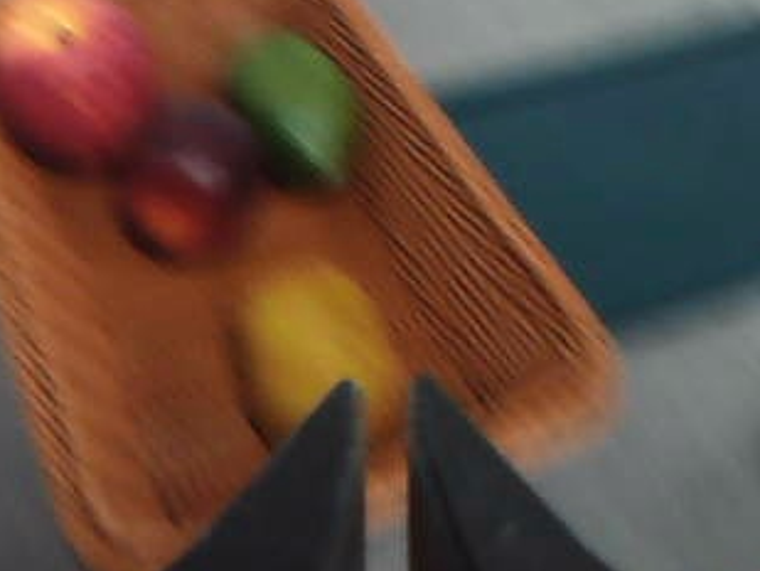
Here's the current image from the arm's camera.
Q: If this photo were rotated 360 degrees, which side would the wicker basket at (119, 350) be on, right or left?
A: left
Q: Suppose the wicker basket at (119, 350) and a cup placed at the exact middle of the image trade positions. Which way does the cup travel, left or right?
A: left
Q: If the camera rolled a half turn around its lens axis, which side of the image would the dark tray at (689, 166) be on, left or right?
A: left
